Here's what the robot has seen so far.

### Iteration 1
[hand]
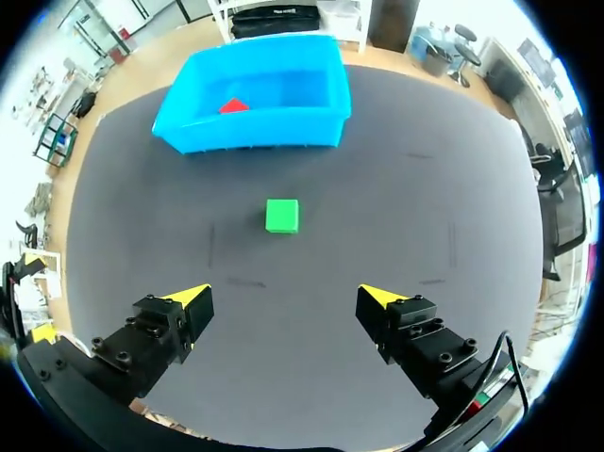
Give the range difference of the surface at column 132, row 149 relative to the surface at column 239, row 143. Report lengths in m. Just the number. 0.045
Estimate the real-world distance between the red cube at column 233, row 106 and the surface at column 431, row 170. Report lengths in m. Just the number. 0.273

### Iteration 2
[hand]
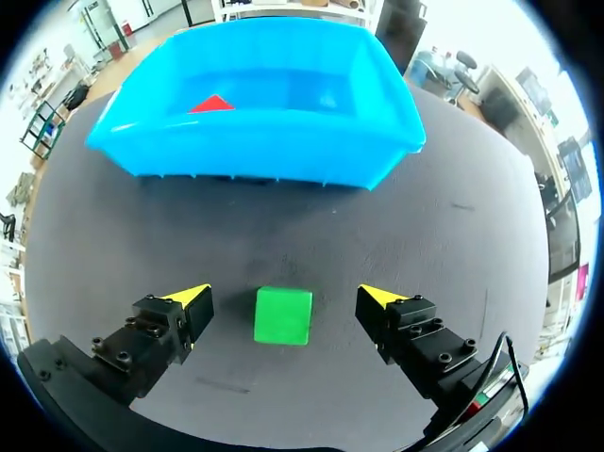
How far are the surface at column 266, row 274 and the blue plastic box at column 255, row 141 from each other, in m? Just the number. 0.084
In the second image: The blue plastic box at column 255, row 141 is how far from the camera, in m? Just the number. 0.101
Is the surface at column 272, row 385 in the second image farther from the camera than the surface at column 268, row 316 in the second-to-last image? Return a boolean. False
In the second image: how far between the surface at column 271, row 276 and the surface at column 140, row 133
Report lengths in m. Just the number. 0.123
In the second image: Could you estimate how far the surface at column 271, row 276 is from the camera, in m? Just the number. 0.130
